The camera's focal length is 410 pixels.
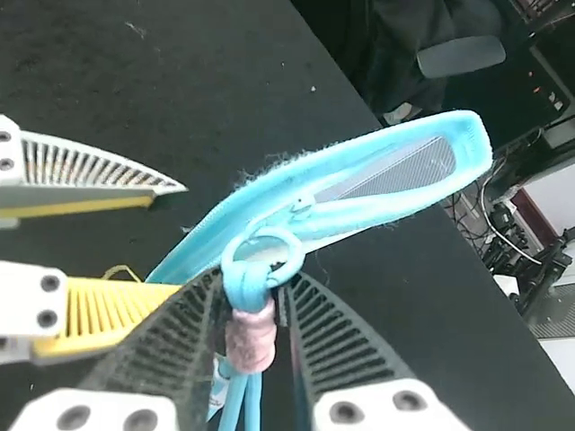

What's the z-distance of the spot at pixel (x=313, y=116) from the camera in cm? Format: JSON {"value_cm": 43.7}
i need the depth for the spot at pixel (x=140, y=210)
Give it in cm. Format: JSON {"value_cm": 32.6}
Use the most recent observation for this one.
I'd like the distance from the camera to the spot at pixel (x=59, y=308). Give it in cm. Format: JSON {"value_cm": 12.5}
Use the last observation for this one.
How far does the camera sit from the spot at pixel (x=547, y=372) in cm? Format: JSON {"value_cm": 43.9}
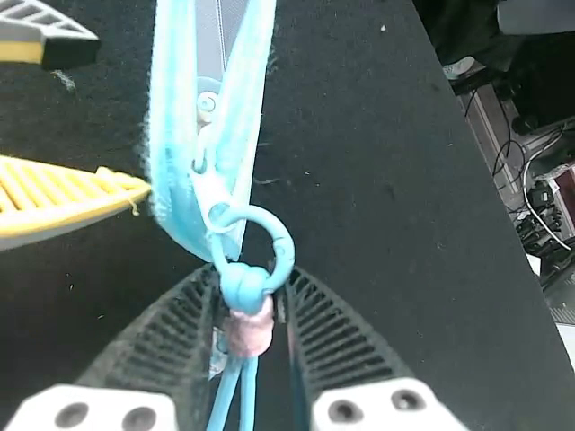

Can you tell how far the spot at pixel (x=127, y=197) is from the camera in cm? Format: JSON {"value_cm": 10.7}
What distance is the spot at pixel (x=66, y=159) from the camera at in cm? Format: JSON {"value_cm": 28.5}
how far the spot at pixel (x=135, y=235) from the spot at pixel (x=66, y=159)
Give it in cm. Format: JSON {"value_cm": 7.0}
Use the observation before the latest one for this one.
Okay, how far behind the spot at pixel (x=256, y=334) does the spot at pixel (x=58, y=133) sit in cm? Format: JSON {"value_cm": 19.7}
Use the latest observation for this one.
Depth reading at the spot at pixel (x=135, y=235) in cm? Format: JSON {"value_cm": 29.4}
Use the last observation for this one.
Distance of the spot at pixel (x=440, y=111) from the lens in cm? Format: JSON {"value_cm": 42.9}
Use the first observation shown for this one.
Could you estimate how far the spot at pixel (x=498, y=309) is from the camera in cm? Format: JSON {"value_cm": 44.5}
